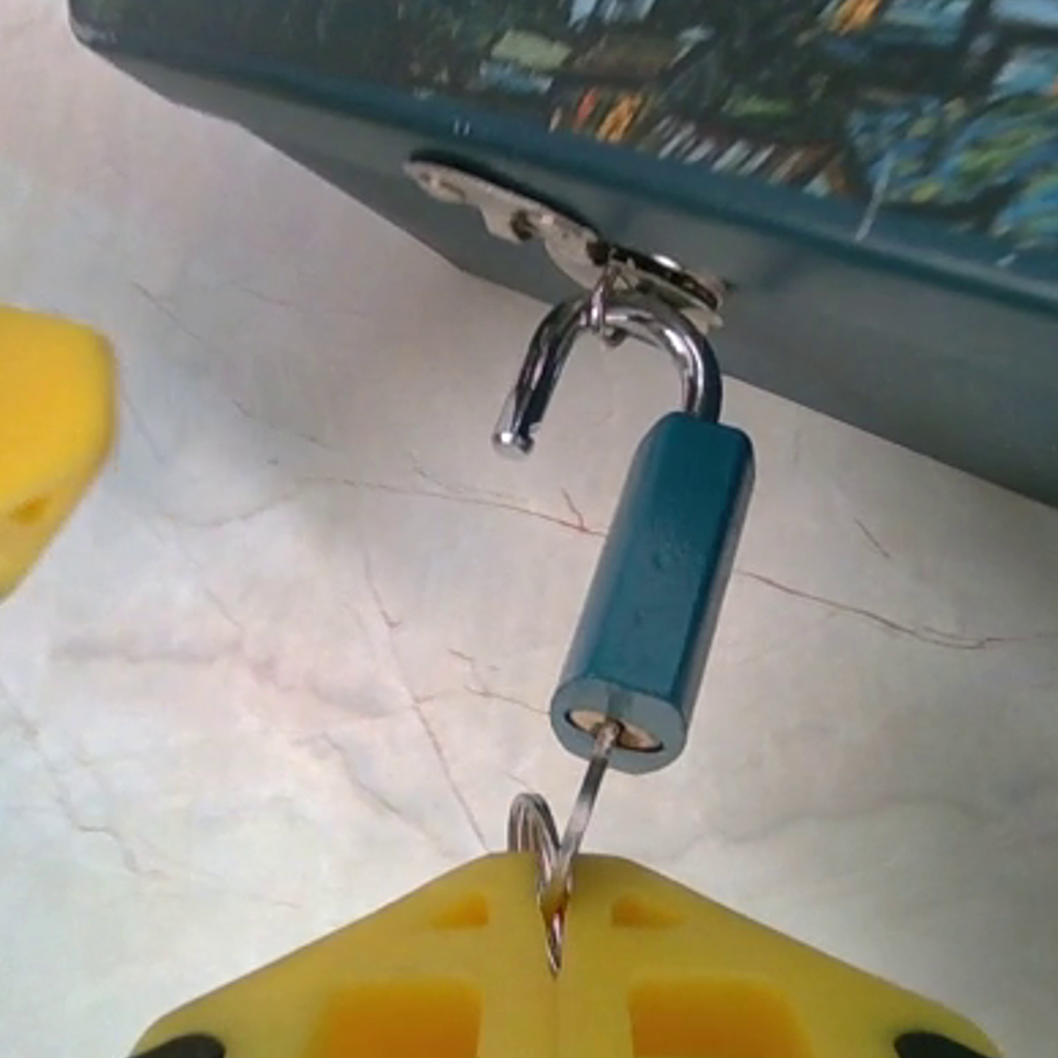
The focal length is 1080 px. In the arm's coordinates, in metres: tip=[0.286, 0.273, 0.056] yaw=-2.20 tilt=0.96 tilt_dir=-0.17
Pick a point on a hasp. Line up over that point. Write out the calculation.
Hasp: pixel (497, 197)
Spot straight below the gripper: (767, 917)
Offset right in the image ≈ 0.007 m, ignoring height (the point only appears left of the landing spot because of the viewpoint)
Offset up in the image ≈ 0.061 m
Image right, in the arm's axes = (cos(yaw), sin(yaw)) = (cos(-2.20), sin(-2.20)) = (-0.589, -0.808)
Image up, in the arm's axes = (-sin(yaw), cos(yaw)) = (0.808, -0.589)
Move = offset right * image right + offset up * image up = 0.007 * (-0.589, -0.808) + 0.061 * (0.808, -0.589) = (0.045, -0.042) m
Goal = tip + move = (0.286, 0.273) + (0.045, -0.042) = (0.331, 0.231) m
Distance to move = sqrt(0.045^2 + (-0.042)^2) = 0.062 m
Lined up before moving (within 0.02 m)? 0.062 >= 0.02, so no
